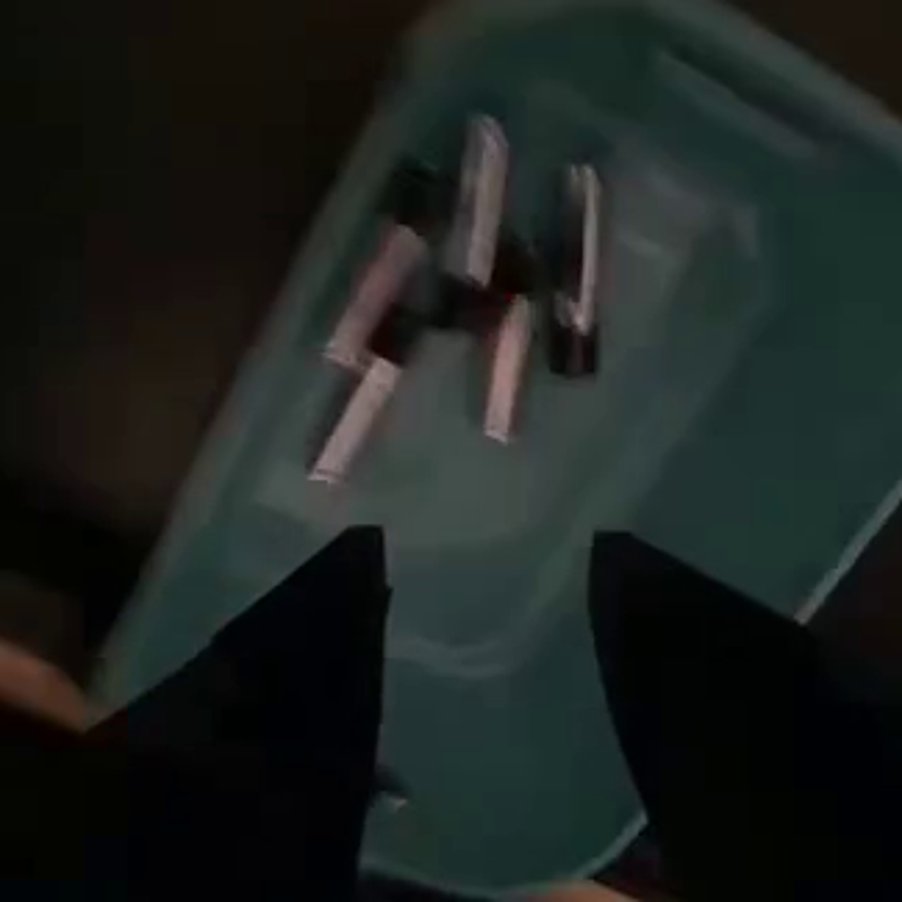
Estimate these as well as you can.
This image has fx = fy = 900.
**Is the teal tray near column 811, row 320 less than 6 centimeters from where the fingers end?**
No

